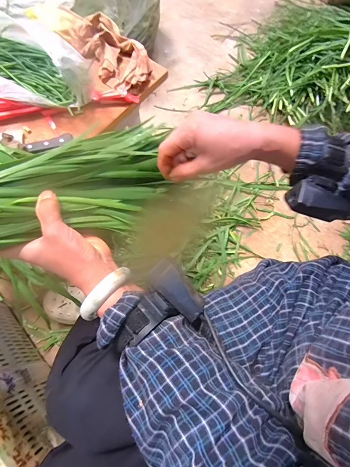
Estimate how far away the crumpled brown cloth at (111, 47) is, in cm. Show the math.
Edge pixels: (77, 21), (144, 84)
Real size ≈ 21.0 cm
Size in the image = √((144 − 77)² + (84 − 21)²) = 92 px
Focal length ≈ 270 px
Depth = focal length × real size ÷ size in the image = 270 × 21.0 ÷ 92 = 61.6 cm
